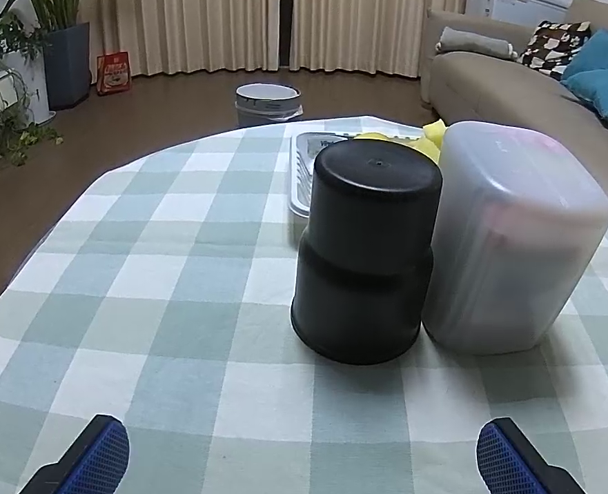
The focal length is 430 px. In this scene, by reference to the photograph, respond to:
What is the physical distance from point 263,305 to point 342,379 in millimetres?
80

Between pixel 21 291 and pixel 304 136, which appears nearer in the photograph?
pixel 21 291

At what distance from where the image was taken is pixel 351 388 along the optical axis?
0.236 metres

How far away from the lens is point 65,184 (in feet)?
4.778

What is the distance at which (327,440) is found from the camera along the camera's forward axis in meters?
0.207

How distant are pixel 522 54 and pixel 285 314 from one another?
7.190 ft

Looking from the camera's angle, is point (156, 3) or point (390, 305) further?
point (156, 3)

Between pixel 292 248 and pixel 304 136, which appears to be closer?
pixel 292 248

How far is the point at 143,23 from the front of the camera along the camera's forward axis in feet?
8.382

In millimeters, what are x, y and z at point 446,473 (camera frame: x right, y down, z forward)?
(75, 115, 189)

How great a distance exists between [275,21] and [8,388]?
9.380ft

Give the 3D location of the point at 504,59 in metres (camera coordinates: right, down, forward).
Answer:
(0.980, -0.955, 1.800)

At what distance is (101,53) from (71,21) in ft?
1.711

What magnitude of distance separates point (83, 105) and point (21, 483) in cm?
272.8

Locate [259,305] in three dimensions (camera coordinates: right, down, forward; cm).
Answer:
(-3.0, 4.0, 29.0)

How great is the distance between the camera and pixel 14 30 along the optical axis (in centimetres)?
174.7

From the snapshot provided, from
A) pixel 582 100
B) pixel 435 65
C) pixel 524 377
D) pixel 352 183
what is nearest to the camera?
pixel 352 183

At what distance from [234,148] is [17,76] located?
6.820ft

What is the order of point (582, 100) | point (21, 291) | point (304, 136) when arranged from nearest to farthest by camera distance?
point (21, 291)
point (304, 136)
point (582, 100)

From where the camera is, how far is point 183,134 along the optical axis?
181.1cm

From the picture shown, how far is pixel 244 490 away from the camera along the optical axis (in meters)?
0.182

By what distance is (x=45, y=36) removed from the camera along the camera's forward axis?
6.447 ft

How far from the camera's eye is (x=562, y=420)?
0.694 feet
